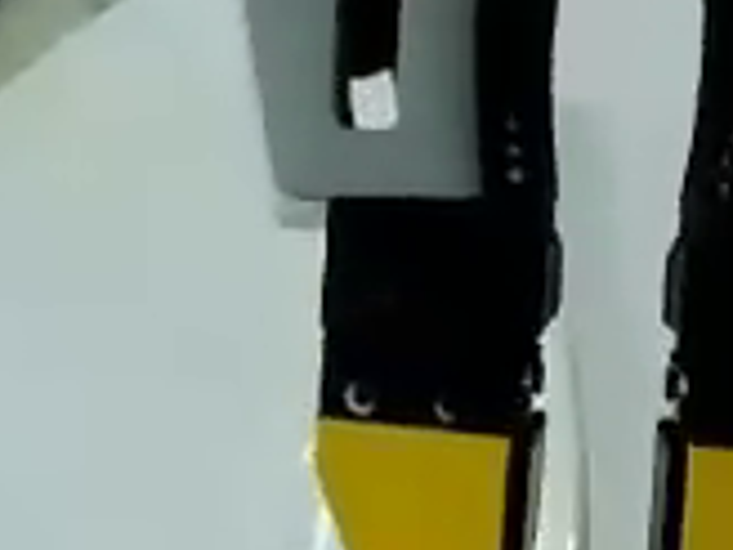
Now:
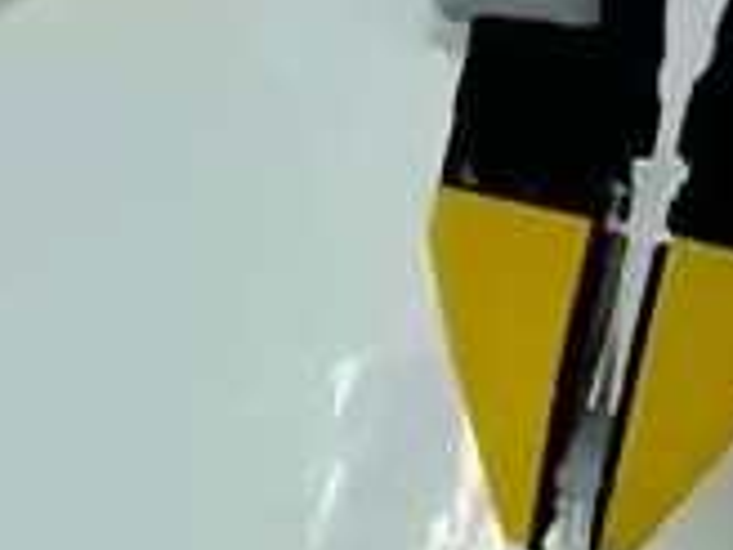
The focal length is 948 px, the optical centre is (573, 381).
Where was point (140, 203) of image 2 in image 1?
[121, 308]
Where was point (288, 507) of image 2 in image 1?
out of view
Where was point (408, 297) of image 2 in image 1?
hidden
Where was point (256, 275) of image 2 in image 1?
[249, 367]
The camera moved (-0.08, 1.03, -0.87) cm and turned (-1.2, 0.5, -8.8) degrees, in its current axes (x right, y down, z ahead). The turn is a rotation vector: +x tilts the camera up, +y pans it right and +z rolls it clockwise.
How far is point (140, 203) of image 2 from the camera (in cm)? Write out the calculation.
Match in image 1: (121, 308)
Lens distortion: too large to triangulate
Depth by eye ≈ 44.1 cm
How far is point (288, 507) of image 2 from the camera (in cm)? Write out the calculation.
Match in image 1: out of view, so can't triangulate
Depth by eye ≈ 30.5 cm
